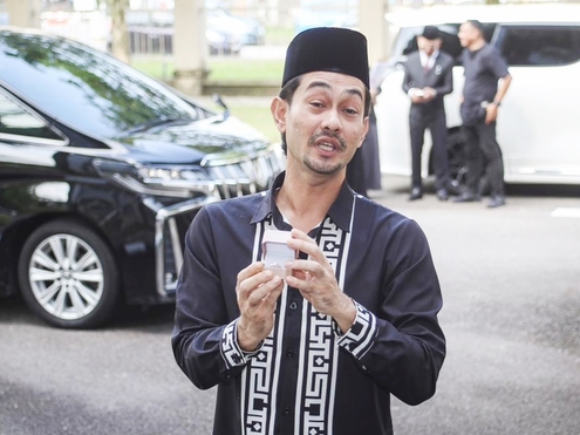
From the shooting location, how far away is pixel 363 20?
22373 millimetres

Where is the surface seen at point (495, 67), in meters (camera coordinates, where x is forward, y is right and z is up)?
(12.72, 2.06, 1.51)

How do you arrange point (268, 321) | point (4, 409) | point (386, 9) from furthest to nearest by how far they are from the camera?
point (386, 9) → point (4, 409) → point (268, 321)

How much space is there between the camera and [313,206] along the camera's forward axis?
2869 millimetres

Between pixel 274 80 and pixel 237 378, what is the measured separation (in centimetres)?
2157

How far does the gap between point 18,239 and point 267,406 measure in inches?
220

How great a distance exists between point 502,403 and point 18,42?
4402mm

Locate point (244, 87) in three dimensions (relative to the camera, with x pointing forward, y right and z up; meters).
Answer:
(24.38, -0.88, 2.50)

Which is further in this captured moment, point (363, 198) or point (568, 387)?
point (568, 387)

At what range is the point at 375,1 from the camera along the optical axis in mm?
22248

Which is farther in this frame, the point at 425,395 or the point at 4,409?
the point at 4,409

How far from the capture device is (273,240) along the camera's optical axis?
8.18 ft

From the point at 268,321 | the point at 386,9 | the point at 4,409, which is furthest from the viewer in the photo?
the point at 386,9

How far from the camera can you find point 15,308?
874cm

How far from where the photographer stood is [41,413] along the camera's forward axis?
20.8ft

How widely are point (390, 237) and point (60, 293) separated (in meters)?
5.46

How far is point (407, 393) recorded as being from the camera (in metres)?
2.75

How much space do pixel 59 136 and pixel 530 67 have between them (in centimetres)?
690

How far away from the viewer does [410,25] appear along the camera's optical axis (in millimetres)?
14061

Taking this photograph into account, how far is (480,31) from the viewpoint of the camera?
1293cm

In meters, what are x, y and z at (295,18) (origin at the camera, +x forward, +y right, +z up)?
(25.50, 0.12, 4.01)

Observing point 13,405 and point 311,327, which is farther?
point 13,405

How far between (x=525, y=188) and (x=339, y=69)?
39.9 ft
